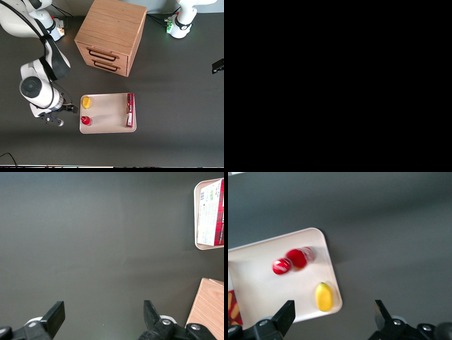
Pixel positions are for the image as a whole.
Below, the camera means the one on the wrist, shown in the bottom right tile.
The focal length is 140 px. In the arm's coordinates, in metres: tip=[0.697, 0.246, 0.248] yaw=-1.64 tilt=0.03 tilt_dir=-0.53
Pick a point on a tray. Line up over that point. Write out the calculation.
Tray: pixel (260, 277)
Spot straight below the gripper: (337, 265)
Error right in the image ≈ -0.236 m
Error up in the image ≈ -0.030 m
Image right, in the arm's axes = (cos(yaw), sin(yaw)) = (cos(-1.64), sin(-1.64)) = (-0.069, -0.998)
Image up, in the arm's axes = (-sin(yaw), cos(yaw)) = (0.998, -0.069)
Move = error right · image right + error up · image up = -0.236 · (-0.069, -0.998) + (-0.030) · (0.998, -0.069) = (-0.014, 0.238) m
New position = tip + move = (0.697, 0.246) + (-0.014, 0.238) = (0.683, 0.484) m
Distance to move = √((-0.014)² + 0.238²) = 0.238 m
Lined up before moving (within 0.02 m)? 0.238 ≥ 0.02, so no
